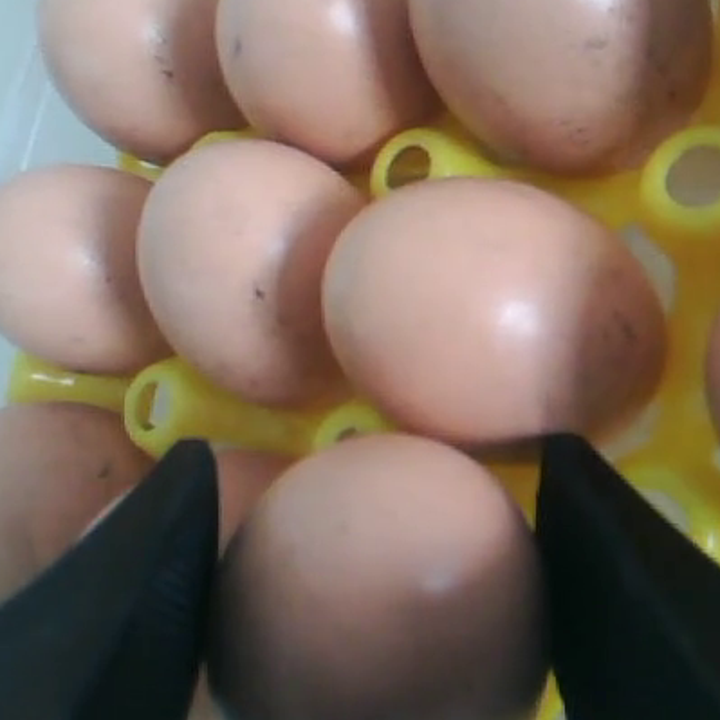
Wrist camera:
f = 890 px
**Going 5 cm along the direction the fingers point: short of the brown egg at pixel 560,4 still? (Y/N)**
N

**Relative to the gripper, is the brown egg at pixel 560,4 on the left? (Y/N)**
N

